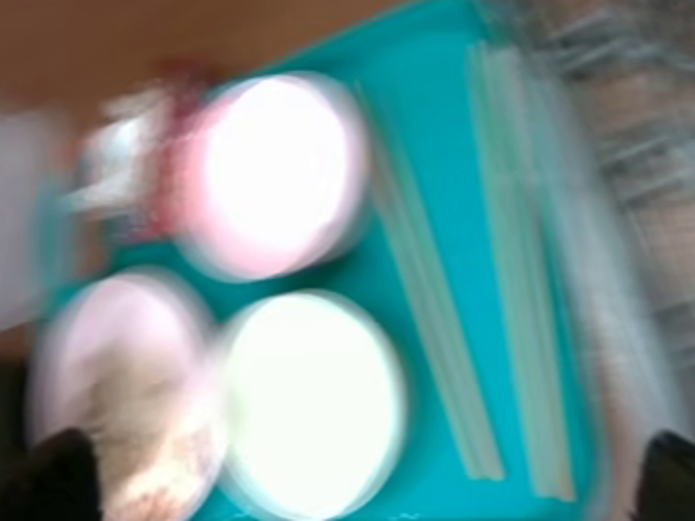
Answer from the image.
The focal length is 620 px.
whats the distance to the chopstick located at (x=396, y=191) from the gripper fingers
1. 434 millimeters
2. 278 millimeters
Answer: 2
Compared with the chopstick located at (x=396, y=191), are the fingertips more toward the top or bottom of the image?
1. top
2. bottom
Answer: 2
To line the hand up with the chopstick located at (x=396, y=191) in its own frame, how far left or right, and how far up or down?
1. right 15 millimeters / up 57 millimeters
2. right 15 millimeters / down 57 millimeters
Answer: 2
